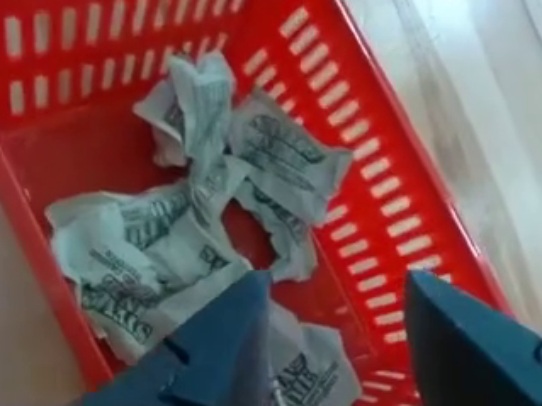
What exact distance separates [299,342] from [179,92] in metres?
0.087

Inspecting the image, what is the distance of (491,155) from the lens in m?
0.268

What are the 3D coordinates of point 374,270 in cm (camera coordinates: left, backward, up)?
(-3.6, -19.1, -2.4)

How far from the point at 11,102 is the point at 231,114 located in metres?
0.069

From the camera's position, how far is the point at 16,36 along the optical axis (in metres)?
0.141

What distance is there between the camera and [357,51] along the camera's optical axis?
17.1cm

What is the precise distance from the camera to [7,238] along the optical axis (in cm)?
16.3

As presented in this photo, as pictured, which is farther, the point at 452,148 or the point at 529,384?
the point at 452,148

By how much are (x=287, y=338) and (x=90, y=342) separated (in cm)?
7.9

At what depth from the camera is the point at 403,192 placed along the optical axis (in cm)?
17.3

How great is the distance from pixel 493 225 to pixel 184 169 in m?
0.149

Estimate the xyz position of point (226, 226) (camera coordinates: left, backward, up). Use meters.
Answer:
(0.015, -0.187, -0.008)

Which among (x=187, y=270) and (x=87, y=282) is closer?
(x=87, y=282)

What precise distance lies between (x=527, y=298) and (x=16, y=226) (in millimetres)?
219

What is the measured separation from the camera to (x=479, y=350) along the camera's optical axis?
74 mm

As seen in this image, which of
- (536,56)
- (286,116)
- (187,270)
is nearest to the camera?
(187,270)

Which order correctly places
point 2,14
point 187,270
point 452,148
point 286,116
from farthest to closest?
point 452,148, point 286,116, point 187,270, point 2,14

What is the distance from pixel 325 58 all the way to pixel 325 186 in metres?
0.041

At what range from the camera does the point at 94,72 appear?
6.66 inches

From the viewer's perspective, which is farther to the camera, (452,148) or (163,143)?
(452,148)

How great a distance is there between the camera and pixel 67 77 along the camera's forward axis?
0.540ft

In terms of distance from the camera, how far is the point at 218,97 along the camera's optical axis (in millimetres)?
175

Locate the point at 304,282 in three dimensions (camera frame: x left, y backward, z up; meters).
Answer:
(-0.012, -0.194, -0.028)
